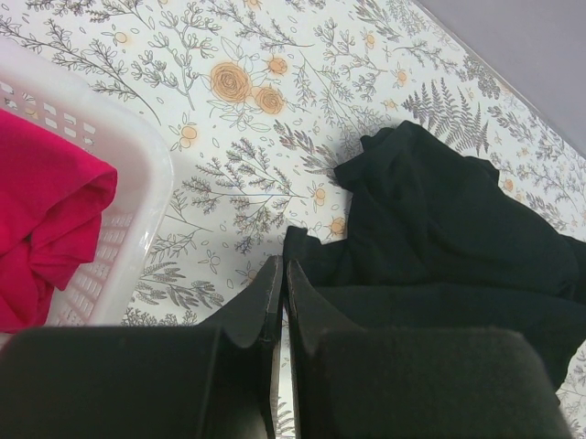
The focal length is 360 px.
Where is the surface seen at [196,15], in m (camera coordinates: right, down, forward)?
(-0.082, -0.190, 0.325)

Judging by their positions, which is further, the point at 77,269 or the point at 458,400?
the point at 77,269

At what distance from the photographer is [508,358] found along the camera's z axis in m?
0.031

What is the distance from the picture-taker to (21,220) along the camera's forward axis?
21.6cm

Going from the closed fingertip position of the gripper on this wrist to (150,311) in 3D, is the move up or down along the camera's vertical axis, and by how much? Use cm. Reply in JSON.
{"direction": "down", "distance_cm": 5.2}

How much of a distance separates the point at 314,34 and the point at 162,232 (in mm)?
262

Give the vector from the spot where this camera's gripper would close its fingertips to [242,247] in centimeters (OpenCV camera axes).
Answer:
(-3.8, 0.4, 17.2)

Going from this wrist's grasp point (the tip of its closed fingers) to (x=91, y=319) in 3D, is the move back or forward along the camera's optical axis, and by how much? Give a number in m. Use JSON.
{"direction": "forward", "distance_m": 0.033}

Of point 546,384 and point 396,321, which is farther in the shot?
point 396,321

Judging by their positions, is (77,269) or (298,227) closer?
(77,269)

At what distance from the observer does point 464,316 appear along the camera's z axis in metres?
0.396

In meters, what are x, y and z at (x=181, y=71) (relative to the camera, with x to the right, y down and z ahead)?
(-0.092, -0.133, 0.314)

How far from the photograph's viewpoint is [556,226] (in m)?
0.539

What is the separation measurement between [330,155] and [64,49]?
247 mm

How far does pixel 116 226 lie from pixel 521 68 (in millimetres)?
592

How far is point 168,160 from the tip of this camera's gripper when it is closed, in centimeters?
9.5

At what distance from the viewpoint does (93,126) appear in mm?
191

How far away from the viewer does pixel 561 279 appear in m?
0.468

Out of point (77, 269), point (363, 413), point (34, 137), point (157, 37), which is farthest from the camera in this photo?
point (157, 37)

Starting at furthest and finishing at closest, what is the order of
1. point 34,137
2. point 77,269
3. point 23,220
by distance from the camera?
point 77,269 > point 23,220 > point 34,137

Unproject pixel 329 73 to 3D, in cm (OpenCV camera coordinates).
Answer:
(4.6, -16.0, 38.4)

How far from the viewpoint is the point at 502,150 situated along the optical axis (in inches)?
19.71

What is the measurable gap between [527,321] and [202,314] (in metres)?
0.386

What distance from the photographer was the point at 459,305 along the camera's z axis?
0.396 meters

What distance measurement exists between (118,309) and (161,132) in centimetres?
16.9

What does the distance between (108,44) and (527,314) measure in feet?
1.724

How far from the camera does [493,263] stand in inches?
16.60
